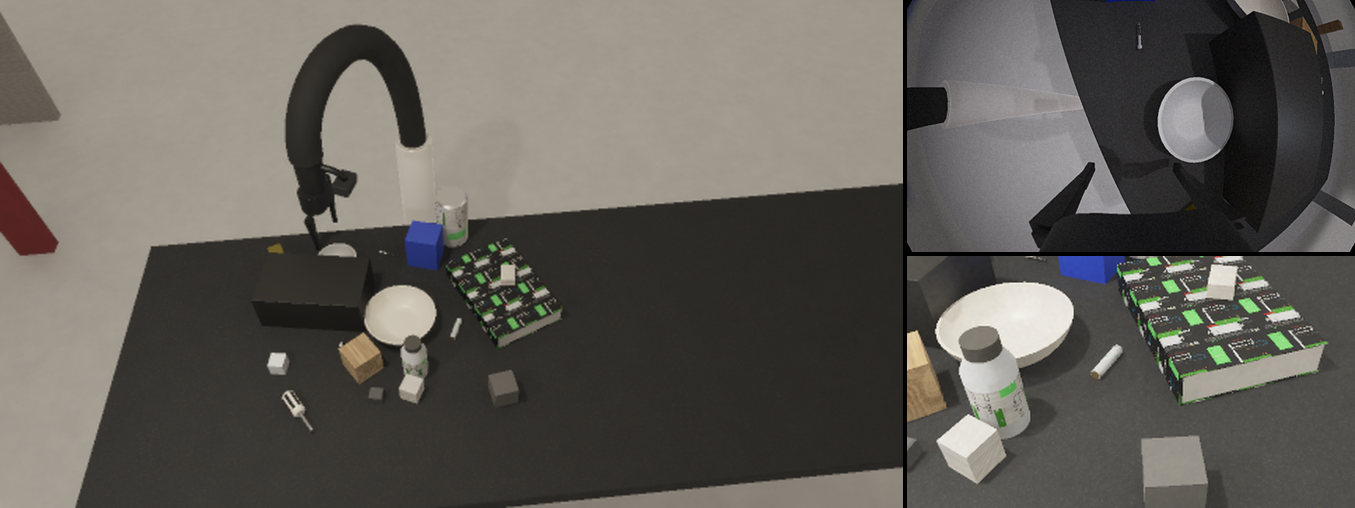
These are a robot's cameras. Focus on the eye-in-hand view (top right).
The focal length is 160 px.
<question>Which is closer to the gripper's fingertips, the bowl near 1195,120 or the bolt?</question>
<answer>the bowl</answer>
